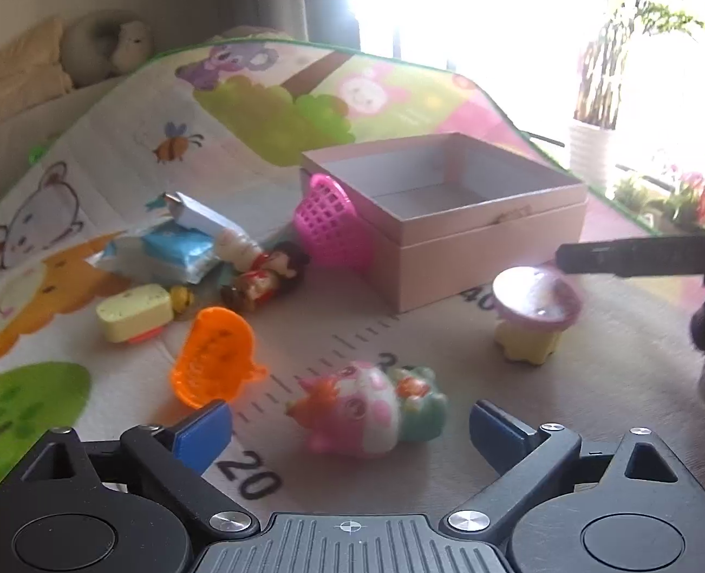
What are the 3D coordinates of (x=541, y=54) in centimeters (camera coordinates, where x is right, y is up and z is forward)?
(118.5, 146.8, 204.8)

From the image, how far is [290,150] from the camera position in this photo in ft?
1.823

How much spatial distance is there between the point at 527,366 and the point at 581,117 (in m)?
1.891

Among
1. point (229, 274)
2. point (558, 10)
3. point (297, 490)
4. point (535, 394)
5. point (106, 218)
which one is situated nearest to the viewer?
point (297, 490)

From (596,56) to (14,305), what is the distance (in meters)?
2.142

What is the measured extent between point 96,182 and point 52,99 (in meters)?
0.671

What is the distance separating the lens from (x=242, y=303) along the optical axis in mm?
272

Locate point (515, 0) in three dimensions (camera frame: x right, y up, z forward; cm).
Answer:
(104.3, 184.5, 196.9)

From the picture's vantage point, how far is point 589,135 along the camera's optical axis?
60.30 inches

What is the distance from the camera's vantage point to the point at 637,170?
4.869ft

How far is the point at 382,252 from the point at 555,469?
0.686 ft

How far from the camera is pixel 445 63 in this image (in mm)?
2612

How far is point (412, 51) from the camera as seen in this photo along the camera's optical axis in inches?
116.31

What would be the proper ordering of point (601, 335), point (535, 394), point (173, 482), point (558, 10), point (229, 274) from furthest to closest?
1. point (558, 10)
2. point (229, 274)
3. point (601, 335)
4. point (535, 394)
5. point (173, 482)

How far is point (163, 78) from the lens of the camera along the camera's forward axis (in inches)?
22.95

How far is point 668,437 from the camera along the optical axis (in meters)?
0.168

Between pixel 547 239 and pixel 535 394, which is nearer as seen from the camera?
pixel 535 394

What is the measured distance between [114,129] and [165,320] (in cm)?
49.6

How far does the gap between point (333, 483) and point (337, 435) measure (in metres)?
0.031

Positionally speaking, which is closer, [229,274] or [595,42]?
[229,274]

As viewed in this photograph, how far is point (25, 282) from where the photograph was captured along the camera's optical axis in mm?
352

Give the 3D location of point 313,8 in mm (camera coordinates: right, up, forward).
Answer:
(-105, 765, 924)

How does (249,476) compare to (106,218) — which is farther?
(106,218)
